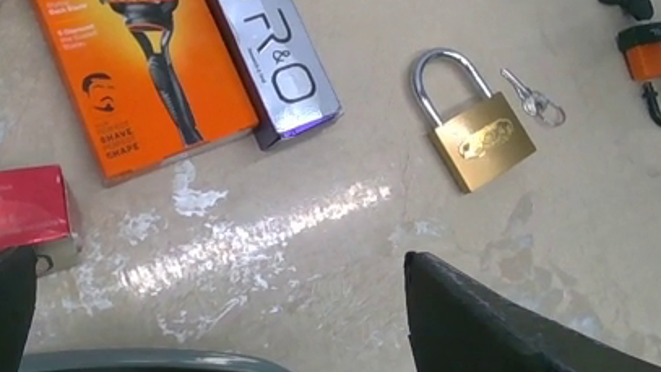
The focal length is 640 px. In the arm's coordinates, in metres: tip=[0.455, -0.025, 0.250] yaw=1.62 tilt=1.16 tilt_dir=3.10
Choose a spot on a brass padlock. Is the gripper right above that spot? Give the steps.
Brass padlock: pixel (481, 142)
Spot straight below the gripper: (147, 321)
Offset right in the picture ≈ 0.221 m
Offset up in the picture ≈ 0.122 m
Picture right, in the arm's axes = (cos(yaw), sin(yaw)) = (cos(1.62), sin(1.62)) = (-0.049, 0.999)
Picture up, in the arm's axes = (-sin(yaw), cos(yaw)) = (-0.999, -0.049)
Move = offset right · picture right + offset up · picture up = 0.221 · (-0.049, 0.999) + 0.122 · (-0.999, -0.049) = (-0.133, 0.215) m
Target = tip + move = (0.455, -0.025) + (-0.133, 0.215) = (0.322, 0.190) m
Distance to move = √((-0.133)² + 0.215²) = 0.253 m
Lined up (within 0.02 m)? 0.253 ≥ 0.02, so no
